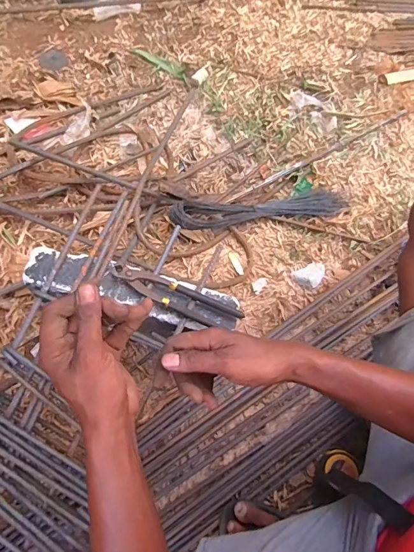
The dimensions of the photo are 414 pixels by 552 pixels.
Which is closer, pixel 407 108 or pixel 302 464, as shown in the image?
pixel 302 464

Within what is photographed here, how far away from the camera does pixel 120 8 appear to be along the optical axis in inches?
49.06

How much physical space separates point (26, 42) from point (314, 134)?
2.961ft

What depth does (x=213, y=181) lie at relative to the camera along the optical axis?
104.2 cm

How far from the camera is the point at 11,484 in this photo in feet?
1.79

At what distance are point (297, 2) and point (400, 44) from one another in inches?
14.02

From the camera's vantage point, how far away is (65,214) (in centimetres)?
93.0

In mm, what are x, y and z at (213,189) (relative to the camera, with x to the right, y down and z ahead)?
(18, -230, 1030)

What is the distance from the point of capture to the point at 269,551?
1.513ft

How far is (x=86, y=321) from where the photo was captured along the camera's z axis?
0.36m

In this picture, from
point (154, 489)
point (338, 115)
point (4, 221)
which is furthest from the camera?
point (338, 115)

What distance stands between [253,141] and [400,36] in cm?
64.8

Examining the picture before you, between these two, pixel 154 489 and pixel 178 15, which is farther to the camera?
pixel 178 15

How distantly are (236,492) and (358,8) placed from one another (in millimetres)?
1460

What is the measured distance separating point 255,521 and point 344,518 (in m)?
0.23

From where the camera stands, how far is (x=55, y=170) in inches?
38.32

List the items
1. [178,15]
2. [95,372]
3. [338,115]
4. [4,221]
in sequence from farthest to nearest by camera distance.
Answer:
[178,15] → [338,115] → [4,221] → [95,372]

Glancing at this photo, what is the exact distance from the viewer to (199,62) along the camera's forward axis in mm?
1171

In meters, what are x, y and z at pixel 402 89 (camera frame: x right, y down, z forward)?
(0.575, -0.547, 1.136)

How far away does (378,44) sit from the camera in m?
1.22

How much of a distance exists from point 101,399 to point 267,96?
1.03 metres

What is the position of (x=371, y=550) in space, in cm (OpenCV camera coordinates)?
(18.4, 30.7, 43.3)

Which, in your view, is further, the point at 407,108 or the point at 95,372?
the point at 407,108
